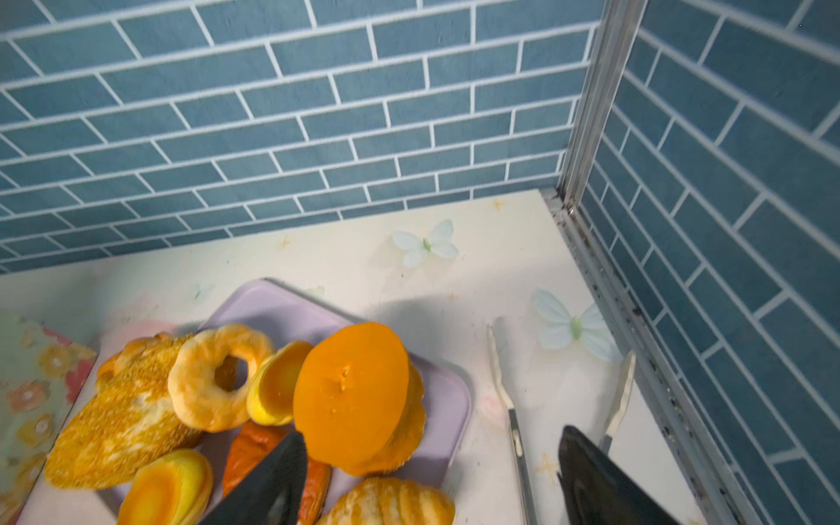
Q1. How far are the fingers' ends from the croissant at (389,500), in m?
A1. Something like 0.199 m.

